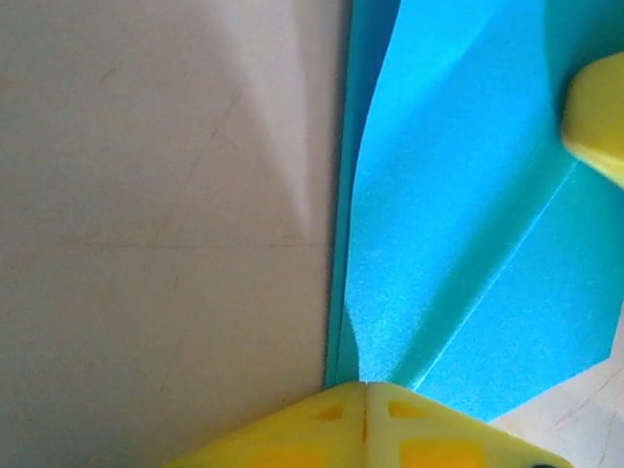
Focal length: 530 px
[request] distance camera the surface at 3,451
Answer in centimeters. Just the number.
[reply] 6.5
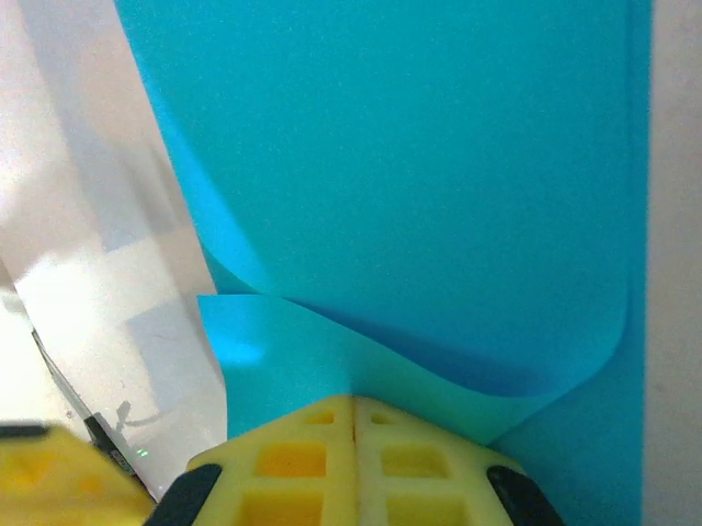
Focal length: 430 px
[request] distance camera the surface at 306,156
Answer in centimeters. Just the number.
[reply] 7.7
